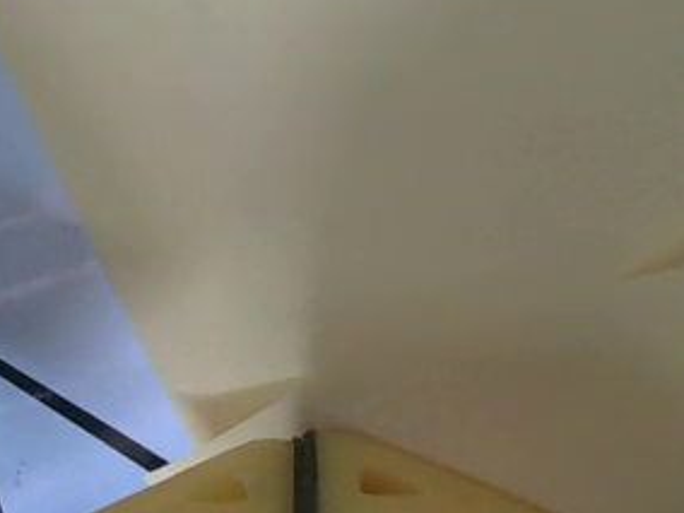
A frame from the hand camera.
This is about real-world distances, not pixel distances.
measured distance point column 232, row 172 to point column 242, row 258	1 centimeter
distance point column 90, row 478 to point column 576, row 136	11 centimeters
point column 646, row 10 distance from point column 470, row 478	4 centimeters
